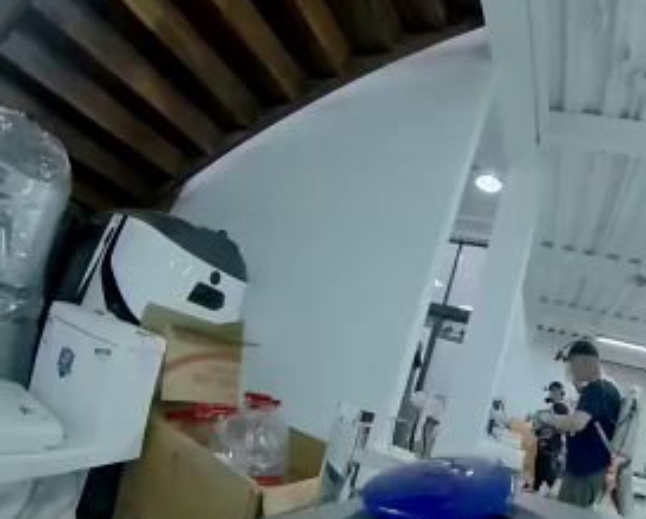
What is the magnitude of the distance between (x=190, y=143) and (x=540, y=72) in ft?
6.176

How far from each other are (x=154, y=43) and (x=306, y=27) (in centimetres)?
68.9

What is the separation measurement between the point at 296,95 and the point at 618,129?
1830 mm

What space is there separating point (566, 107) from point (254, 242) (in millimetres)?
1959

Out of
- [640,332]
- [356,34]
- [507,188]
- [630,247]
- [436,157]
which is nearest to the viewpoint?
[436,157]

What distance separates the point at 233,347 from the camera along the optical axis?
1207 mm

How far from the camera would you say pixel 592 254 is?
2982 mm

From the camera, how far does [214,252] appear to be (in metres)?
1.382

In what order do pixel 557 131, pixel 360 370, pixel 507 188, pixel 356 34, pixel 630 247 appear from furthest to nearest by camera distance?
pixel 630 247 → pixel 507 188 → pixel 557 131 → pixel 356 34 → pixel 360 370

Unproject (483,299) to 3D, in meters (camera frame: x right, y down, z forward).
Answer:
(0.929, 0.221, 1.933)

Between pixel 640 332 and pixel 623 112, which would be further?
pixel 640 332

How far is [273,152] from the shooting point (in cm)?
199.2

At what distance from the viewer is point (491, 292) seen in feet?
6.330

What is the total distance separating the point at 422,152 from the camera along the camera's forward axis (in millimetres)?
1516

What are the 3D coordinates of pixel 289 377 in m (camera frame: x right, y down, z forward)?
(-0.142, 0.453, 1.375)

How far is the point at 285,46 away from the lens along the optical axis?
1.730 m

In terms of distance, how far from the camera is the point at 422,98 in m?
1.658

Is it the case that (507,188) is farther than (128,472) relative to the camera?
Yes

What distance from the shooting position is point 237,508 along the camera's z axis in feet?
2.268

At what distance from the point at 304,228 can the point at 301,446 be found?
913 millimetres

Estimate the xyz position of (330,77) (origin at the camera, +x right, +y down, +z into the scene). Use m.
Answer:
(0.001, -0.926, 1.807)

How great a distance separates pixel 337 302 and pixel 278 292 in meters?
0.295
